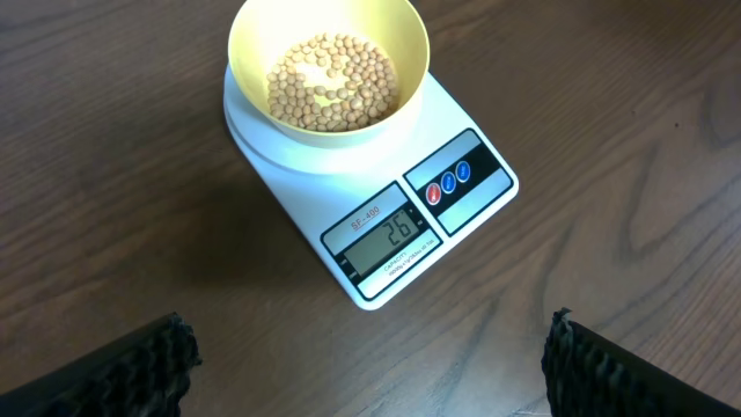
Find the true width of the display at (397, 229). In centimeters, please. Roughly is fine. 2 cm
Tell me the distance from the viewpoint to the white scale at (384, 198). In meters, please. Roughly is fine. 0.26 m
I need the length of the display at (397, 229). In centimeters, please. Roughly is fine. 5 cm
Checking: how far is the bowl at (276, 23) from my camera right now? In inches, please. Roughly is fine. 10 in
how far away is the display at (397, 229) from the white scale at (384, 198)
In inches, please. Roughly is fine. 1 in
